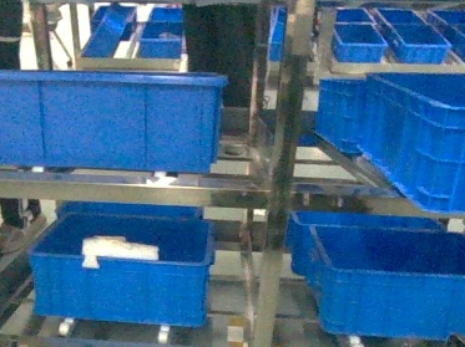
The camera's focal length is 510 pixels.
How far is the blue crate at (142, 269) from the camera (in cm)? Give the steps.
Real size: about 40.6 cm
Edge pixels: (32, 265), (209, 273)
Size in the image = sqrt((209 - 32)^2 + (273 - 265)^2) = 177 px
Depth = focal length * real size / size in the image = 510 * 40.6 / 177 = 117.0 cm
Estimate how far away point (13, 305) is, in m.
1.332
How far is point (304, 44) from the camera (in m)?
0.764
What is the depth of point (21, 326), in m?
1.539
